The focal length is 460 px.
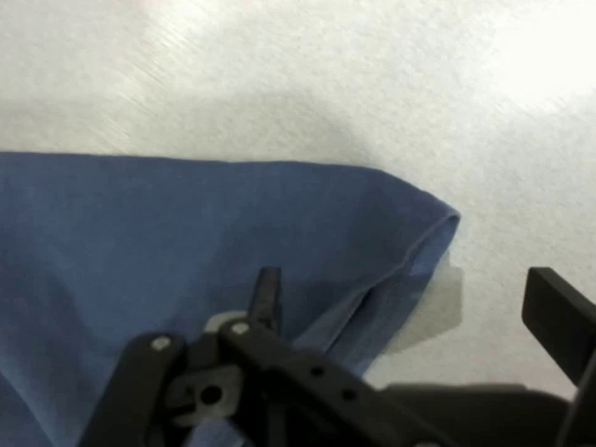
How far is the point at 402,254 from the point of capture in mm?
196

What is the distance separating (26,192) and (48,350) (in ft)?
0.247

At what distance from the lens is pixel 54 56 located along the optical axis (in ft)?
0.656

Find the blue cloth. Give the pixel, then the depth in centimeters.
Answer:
(194,218), 21.0 centimeters

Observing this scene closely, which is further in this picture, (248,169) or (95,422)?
(248,169)

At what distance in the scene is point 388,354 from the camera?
221 mm

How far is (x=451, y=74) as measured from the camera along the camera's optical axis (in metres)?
0.189

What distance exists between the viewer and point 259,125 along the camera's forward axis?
201 millimetres

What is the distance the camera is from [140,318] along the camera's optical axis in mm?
221

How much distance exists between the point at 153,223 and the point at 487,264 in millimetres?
154

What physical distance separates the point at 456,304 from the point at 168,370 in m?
0.152

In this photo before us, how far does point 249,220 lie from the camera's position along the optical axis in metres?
0.209

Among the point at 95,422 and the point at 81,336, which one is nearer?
the point at 95,422

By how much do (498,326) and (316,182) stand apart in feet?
0.363

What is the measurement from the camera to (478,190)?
7.83 inches

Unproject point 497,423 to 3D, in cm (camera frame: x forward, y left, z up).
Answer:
(8.5, -3.8, -3.8)

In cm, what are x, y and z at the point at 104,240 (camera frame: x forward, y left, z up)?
(21.5, 9.0, -0.8)
